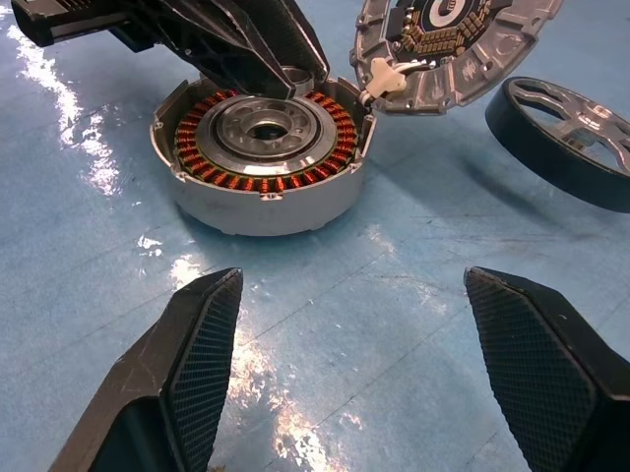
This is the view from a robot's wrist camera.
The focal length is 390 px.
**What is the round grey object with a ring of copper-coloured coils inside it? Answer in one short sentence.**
It is an opened electric motor with its windings exposed.

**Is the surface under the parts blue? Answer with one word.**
Yes

**From where the camera stands, is the motor housing located at (262, 147) or the spot at pixel (537, 23) closer?**
The spot at pixel (537, 23).

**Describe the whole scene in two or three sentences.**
An opened motor with a ring of copper windings sits on a shiny blue surface, with a metal cover holding a circuit board and a black-rimmed wheel-like part near it. A black robotic gripper or tool reaches in over the motor from the top left. Two dark, ridged gripper fingers show at the bottom corners of the view.

**Which of these two is further from the camera: the spot at pixel (298, 157), the spot at pixel (386, 157)?**
The spot at pixel (386, 157).

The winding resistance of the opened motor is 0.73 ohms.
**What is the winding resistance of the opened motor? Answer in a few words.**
0.73 ohms

**What distance separates the spot at pixel (370, 163) from the camera, in centimetres?**
Around 19.5 centimetres.

**Estimate how far from the lens the spot at pixel (418, 328) is. Report lengths in centimetres.**
Around 14.2 centimetres.

